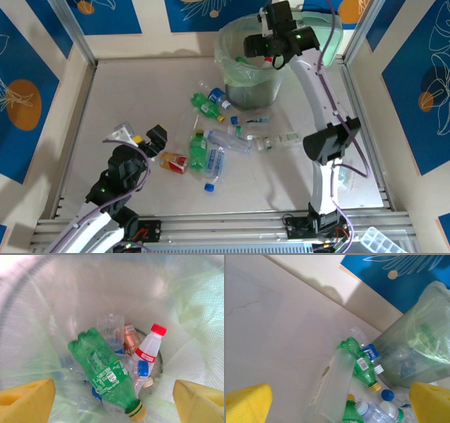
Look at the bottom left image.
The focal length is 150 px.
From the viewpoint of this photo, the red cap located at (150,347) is 29 centimetres away.
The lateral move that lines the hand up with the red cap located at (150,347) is 7 centimetres right.
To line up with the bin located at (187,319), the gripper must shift right.
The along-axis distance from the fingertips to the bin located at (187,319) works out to 15 centimetres.
